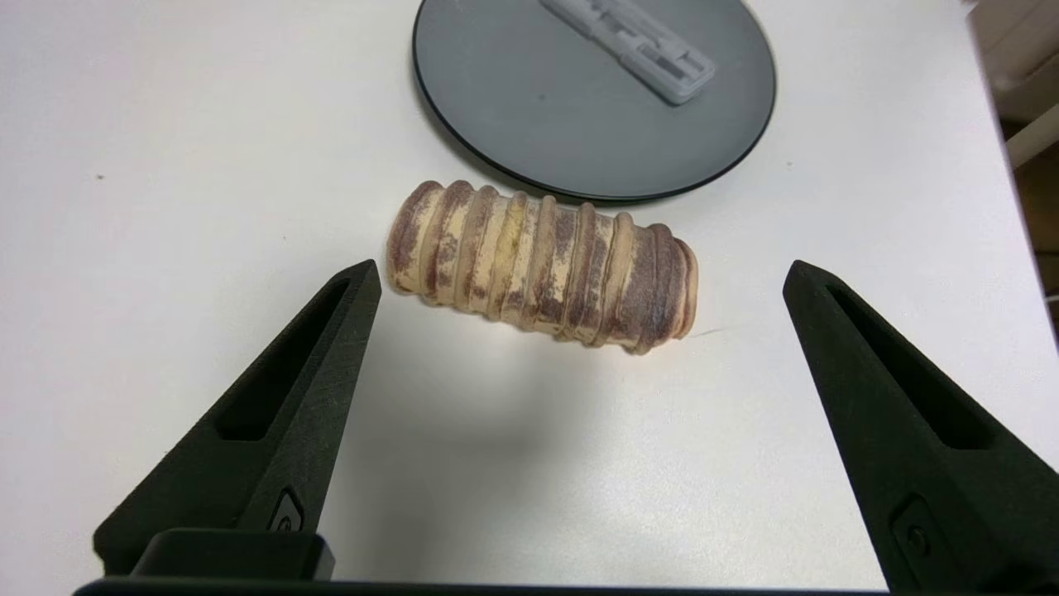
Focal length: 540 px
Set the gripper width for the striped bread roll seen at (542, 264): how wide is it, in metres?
approx. 0.065 metres
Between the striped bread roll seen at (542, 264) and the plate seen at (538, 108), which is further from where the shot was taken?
the plate
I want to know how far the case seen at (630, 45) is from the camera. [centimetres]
approx. 34.0 centimetres
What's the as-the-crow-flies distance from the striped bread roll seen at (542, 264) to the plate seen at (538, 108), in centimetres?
approx. 12.8 centimetres
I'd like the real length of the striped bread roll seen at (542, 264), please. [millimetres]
approx. 149 millimetres
